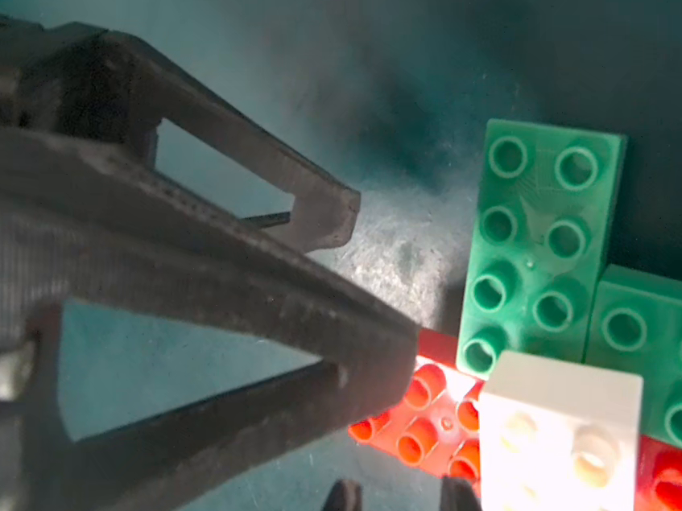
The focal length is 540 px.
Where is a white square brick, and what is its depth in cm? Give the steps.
Pixel: (559, 410)
Edge pixels: (481, 457), (636, 464)
Apparent span = √((636 - 481)² + (464 - 457)²) = 155 px
Real span ≈ 3.3 cm
Depth = focal length · real span / apparent span = 540 · 3.3 / 155 = 11.5 cm
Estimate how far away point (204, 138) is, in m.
0.15
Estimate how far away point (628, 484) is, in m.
0.11
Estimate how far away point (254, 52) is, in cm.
22.5
